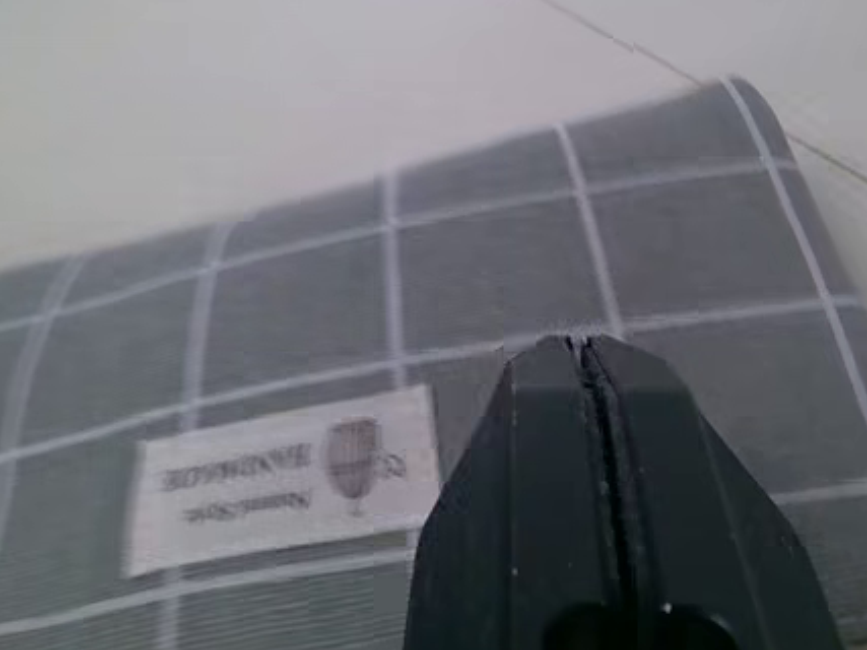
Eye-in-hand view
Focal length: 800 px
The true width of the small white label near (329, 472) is 2.2 cm.
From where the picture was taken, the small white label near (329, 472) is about 13.2 cm away.
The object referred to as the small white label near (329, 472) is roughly 5.1 cm long.
